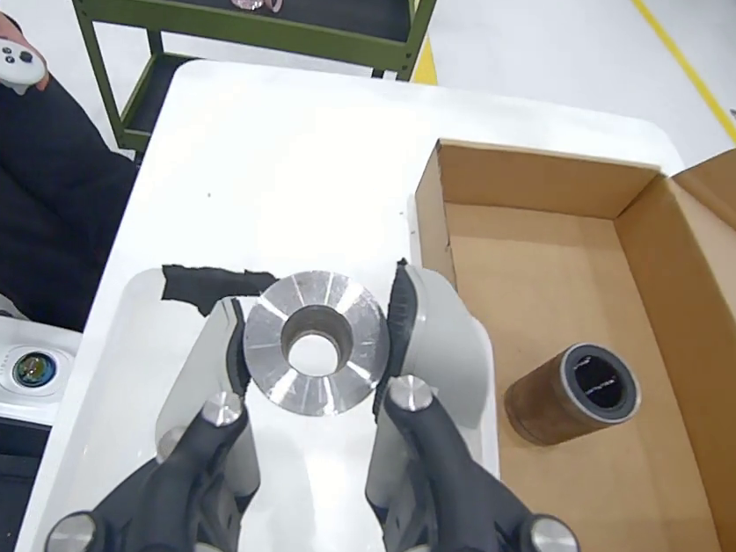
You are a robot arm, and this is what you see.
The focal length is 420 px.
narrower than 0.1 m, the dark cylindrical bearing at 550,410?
yes
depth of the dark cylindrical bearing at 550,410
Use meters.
Roughly 0.258 m.
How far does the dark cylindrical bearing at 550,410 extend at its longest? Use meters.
My estimate is 0.083 m.
